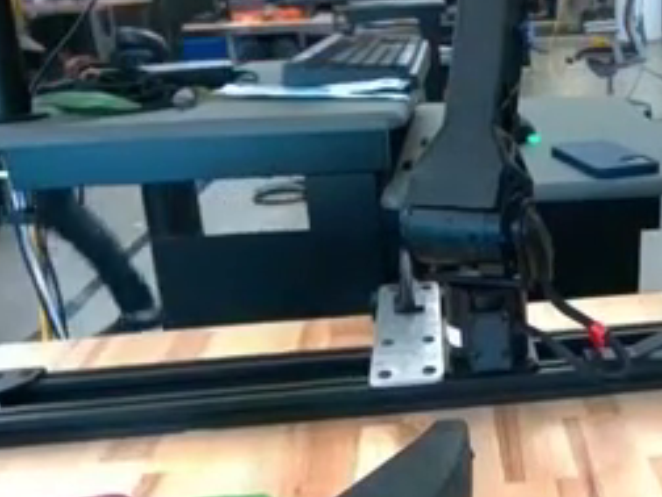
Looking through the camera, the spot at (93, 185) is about 0.948 m away.
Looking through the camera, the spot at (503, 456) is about 0.505 m away.
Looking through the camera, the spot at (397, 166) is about 0.932 m away.
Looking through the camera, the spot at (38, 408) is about 0.617 m away.
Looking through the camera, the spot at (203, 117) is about 0.929 m away.
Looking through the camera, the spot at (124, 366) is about 0.662 m away.
